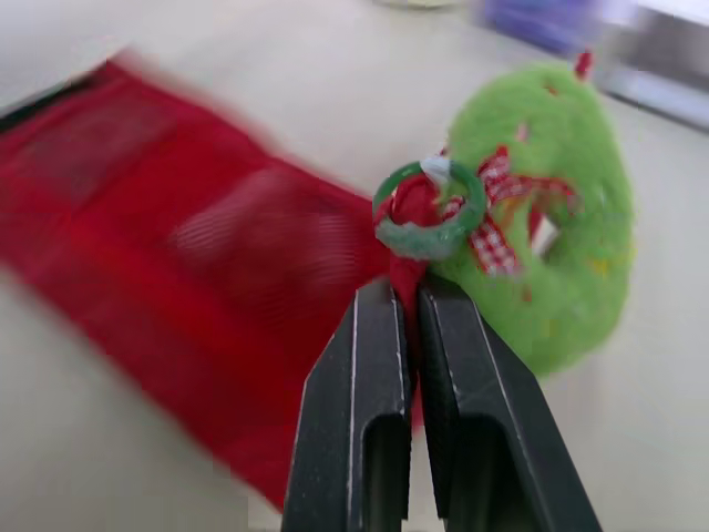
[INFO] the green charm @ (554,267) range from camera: 10.6 centimeters
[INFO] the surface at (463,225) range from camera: 8.8 centimeters
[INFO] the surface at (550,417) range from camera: 6.0 centimeters
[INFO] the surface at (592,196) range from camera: 11.2 centimeters
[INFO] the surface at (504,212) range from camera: 9.6 centimeters
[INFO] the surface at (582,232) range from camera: 11.0 centimeters
